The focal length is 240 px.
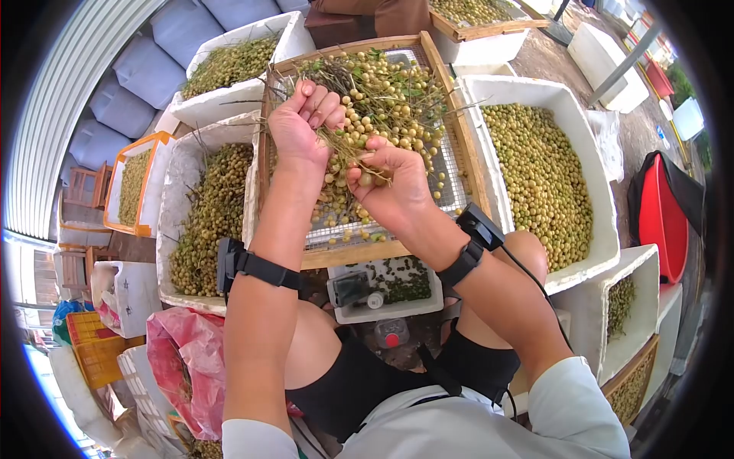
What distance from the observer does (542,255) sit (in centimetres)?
28.4

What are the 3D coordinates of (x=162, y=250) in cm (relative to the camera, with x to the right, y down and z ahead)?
(-64.6, 7.7, 55.1)

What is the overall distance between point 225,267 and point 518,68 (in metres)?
1.352

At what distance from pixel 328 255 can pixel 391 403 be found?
0.310m

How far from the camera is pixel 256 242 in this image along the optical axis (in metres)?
0.238

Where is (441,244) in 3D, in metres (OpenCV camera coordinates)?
(0.091, 0.020, 0.259)

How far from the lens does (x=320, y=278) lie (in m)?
0.744

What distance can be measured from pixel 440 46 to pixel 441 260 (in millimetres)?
789

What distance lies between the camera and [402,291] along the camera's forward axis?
0.708 meters

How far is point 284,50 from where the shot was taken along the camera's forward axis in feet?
1.931

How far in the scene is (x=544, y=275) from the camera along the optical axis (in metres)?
0.280

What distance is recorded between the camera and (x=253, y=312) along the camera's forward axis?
0.206 meters

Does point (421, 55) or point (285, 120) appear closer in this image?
point (285, 120)

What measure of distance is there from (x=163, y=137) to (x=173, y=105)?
6.33 inches

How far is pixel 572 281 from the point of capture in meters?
0.379

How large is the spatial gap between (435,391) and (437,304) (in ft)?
0.874

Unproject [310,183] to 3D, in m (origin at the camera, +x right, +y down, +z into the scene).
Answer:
(-0.061, -0.052, 0.270)

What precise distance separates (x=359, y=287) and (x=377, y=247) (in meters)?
0.352

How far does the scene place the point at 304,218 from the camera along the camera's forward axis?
0.263 m
